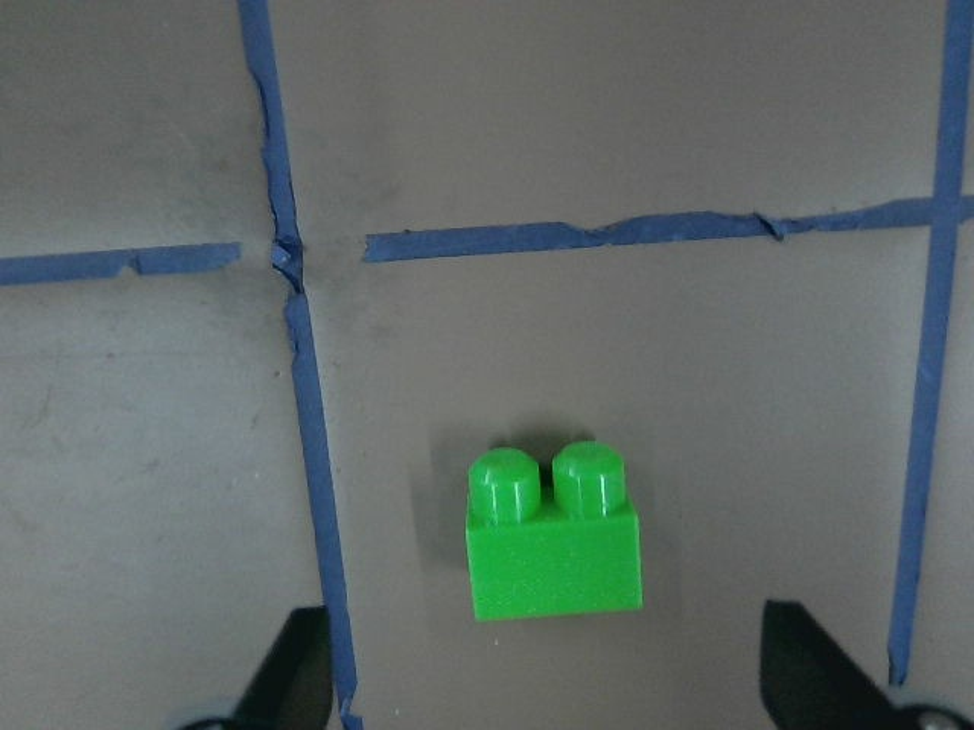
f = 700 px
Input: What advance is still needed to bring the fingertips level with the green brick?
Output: approximately 9.6 cm
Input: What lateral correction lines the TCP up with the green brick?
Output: right: 0.9 cm
